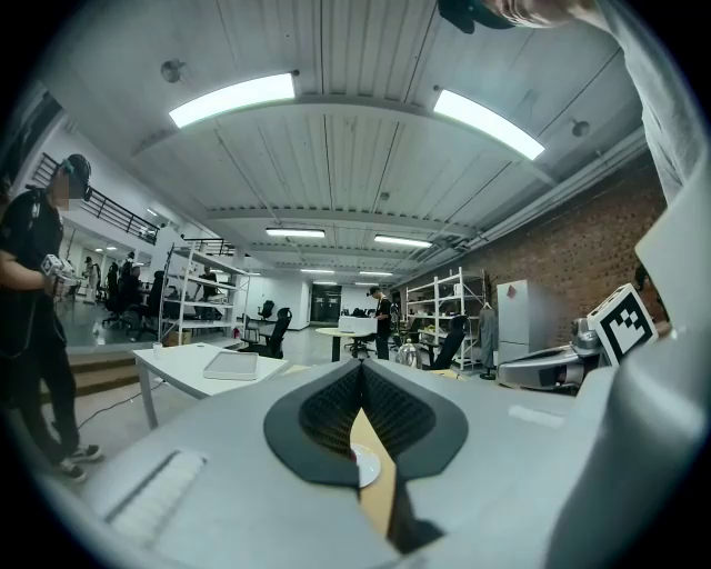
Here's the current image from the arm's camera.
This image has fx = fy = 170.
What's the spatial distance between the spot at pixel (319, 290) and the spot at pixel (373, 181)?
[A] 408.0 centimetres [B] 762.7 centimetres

[A] 408.0 centimetres

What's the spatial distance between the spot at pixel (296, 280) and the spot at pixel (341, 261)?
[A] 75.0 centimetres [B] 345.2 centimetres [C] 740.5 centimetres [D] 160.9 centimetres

[D] 160.9 centimetres

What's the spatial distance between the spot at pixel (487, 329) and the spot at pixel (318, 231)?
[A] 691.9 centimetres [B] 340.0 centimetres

[B] 340.0 centimetres

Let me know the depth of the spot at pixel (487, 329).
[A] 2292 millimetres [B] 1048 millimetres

[A] 2292 millimetres

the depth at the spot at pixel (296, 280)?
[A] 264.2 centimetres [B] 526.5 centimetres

[B] 526.5 centimetres

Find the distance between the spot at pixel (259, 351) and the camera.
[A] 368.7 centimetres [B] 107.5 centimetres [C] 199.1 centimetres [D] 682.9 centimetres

[C] 199.1 centimetres

